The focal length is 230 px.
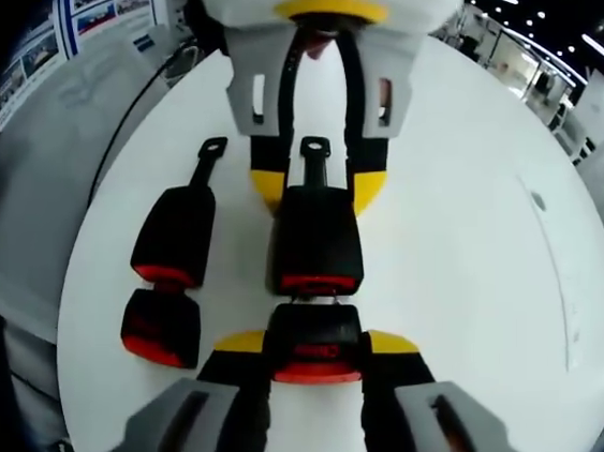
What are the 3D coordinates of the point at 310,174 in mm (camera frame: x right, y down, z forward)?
(7, -41, 176)

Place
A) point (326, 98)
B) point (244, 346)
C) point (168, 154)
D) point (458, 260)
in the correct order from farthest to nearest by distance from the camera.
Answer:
1. point (326, 98)
2. point (168, 154)
3. point (458, 260)
4. point (244, 346)

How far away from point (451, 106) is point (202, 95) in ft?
1.362

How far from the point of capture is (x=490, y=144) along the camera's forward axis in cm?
25.2

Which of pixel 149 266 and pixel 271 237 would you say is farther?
pixel 271 237

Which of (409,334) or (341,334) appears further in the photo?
(409,334)

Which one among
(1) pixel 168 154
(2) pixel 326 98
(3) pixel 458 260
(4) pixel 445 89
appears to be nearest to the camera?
(3) pixel 458 260

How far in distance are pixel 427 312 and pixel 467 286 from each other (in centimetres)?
4.7

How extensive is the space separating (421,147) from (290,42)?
0.665ft

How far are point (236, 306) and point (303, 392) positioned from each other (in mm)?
70

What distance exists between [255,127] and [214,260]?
0.096m

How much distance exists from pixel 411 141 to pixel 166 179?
266 mm

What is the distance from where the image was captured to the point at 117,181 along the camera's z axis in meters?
0.197

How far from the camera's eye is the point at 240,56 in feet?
0.272

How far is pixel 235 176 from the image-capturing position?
19.4 centimetres

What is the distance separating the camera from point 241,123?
110mm

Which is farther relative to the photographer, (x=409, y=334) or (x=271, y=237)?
(x=271, y=237)

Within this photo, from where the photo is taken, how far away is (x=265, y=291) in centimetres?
14.4

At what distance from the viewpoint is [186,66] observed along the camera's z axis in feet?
4.267

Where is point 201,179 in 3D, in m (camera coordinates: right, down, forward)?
(-0.089, -0.041, 0.183)

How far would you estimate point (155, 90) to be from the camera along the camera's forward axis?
0.964 feet

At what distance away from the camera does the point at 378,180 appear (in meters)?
0.134

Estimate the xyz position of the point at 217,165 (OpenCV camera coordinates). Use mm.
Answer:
(-81, -58, 201)
